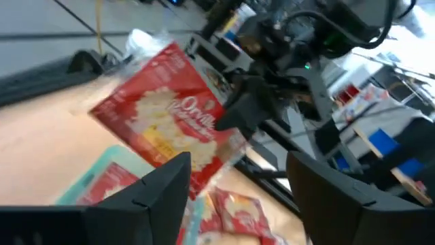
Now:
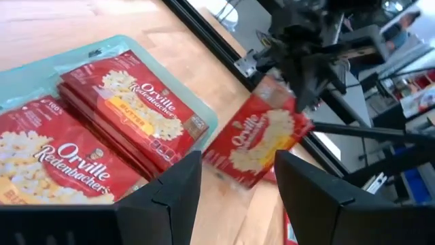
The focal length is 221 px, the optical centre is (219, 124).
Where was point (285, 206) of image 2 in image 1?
on the gripper
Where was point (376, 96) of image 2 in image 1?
hidden
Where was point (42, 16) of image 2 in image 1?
[28, 131]
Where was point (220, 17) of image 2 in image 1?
hidden
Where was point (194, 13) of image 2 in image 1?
hidden
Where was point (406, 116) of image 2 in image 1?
[338, 128]
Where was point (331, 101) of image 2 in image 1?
[280, 139]
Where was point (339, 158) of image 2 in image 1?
hidden
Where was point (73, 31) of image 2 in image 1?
[58, 138]
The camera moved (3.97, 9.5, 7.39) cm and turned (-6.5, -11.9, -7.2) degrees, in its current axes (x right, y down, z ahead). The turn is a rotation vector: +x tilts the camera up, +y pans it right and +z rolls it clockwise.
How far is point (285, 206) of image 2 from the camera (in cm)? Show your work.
Match in image 1: it moves with the camera, so can't triangulate
Estimated depth ≈ 9.3 cm
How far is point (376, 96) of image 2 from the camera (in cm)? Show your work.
Match in image 1: hidden, so can't triangulate
Estimated depth ≈ 458.0 cm
